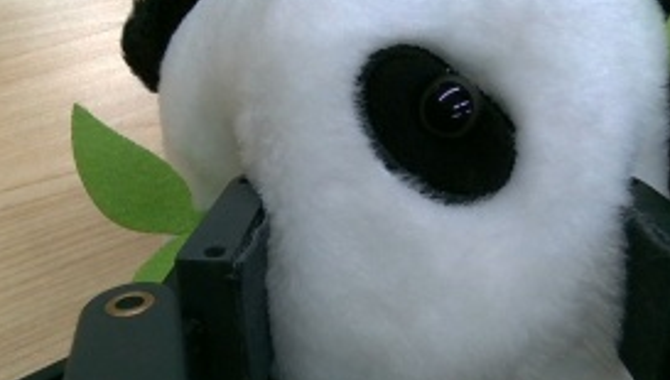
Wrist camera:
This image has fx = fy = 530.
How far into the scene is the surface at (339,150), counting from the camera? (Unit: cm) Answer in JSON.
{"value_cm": 7.8}

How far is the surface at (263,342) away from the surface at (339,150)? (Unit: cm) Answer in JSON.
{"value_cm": 3.1}

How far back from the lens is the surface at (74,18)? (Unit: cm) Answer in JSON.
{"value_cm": 22.8}

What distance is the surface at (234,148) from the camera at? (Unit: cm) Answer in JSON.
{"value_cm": 9.5}

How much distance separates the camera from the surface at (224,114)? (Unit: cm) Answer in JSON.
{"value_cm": 9.4}

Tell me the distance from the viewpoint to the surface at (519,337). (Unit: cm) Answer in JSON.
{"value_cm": 7.3}

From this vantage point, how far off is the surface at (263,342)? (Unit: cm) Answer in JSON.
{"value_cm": 8.1}

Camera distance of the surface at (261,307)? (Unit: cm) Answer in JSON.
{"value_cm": 8.0}

